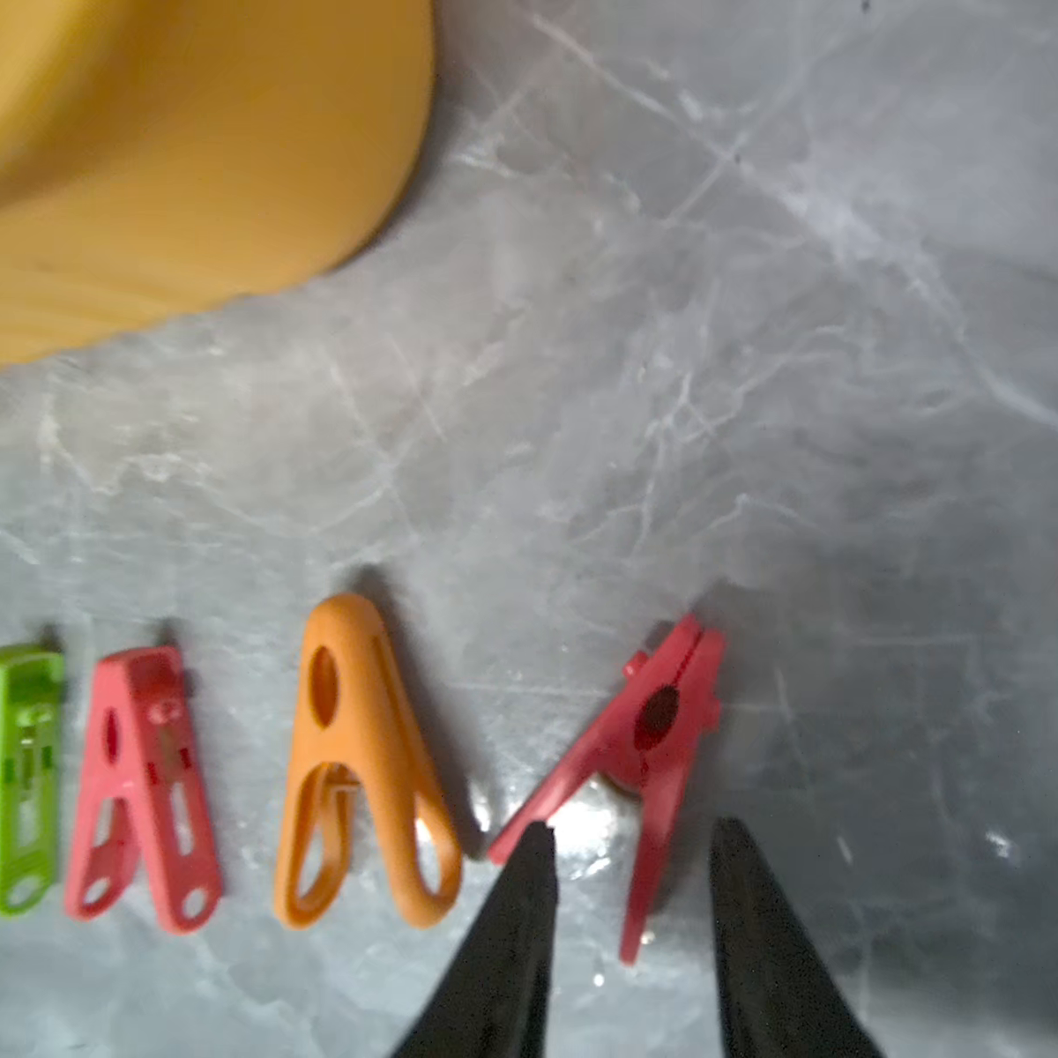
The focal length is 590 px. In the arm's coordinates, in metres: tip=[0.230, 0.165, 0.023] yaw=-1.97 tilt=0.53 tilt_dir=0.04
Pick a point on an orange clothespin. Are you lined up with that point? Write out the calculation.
Orange clothespin: at (357, 733)
Spot straight below the gripper: (628, 824)
Error right in the image ≈ -0.047 m
Error up in the image ≈ 0.014 m
Image right, in the arm's axes = (cos(yaw), sin(yaw)) = (cos(-1.97), sin(-1.97)) = (-0.389, -0.921)
Image up, in the arm's axes = (-sin(yaw), cos(yaw)) = (0.921, -0.389)
Move = error right * image right + error up * image up = -0.047 * (-0.389, -0.921) + 0.014 * (0.921, -0.389) = (0.031, 0.038) m
New position = tip + move = (0.230, 0.165) + (0.031, 0.038) = (0.261, 0.203) m
Distance to move = sqrt(0.031^2 + 0.038^2) = 0.049 m
Lined up (within 0.02 m)? 0.049 >= 0.02, so no
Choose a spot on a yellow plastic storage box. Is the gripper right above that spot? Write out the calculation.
Yellow plastic storage box: at (152, 160)
Spot straight below the gripper: (628, 824)
Error right in the image ≈ -0.049 m
Error up in the image ≈ 0.091 m
Image right, in the arm's axes = (cos(yaw), sin(yaw)) = (cos(-1.97), sin(-1.97)) = (-0.389, -0.921)
Image up, in the arm's axes = (-sin(yaw), cos(yaw)) = (0.921, -0.389)
Move = error right * image right + error up * image up = -0.049 * (-0.389, -0.921) + 0.091 * (0.921, -0.389) = (0.103, 0.010) m
New position = tip + move = (0.230, 0.165) + (0.103, 0.010) = (0.333, 0.175) m
Distance to move = sqrt(0.103^2 + 0.010^2) = 0.103 m
Lined up (within 0.02 m)? 0.103 >= 0.02, so no
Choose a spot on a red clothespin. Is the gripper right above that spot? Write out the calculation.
Red clothespin: at (140, 743)
Spot straight below the gripper: (628, 824)
Error right in the image ≈ -0.100 m
Error up in the image ≈ 0.006 m
Image right, in the arm's axes = (cos(yaw), sin(yaw)) = (cos(-1.97), sin(-1.97)) = (-0.389, -0.921)
Image up, in the arm's axes = (-sin(yaw), cos(yaw)) = (0.921, -0.389)
Move = error right * image right + error up * image up = -0.100 * (-0.389, -0.921) + 0.006 * (0.921, -0.389) = (0.044, 0.090) m
New position = tip + move = (0.230, 0.165) + (0.044, 0.090) = (0.274, 0.255) m
Distance to move = sqrt(0.044^2 + 0.090^2) = 0.100 m
Lined up (within 0.02 m)? 0.100 >= 0.02, so no
